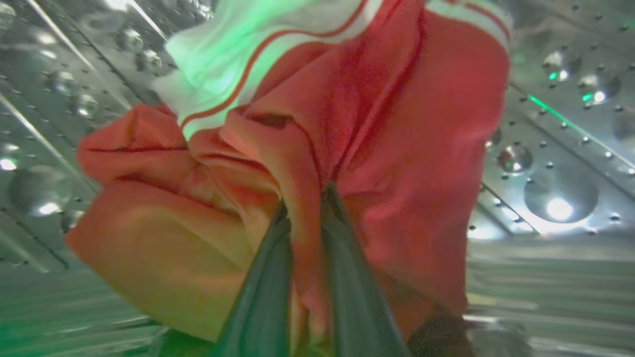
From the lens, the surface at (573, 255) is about 8.8 inches away.
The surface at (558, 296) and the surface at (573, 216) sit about 3.2 inches from each other.
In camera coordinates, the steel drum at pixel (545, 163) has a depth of 8.9 inches.
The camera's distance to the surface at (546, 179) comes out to 9.0 inches.
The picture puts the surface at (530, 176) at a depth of 9.2 inches.
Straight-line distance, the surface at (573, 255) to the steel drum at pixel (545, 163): 3.7 inches.
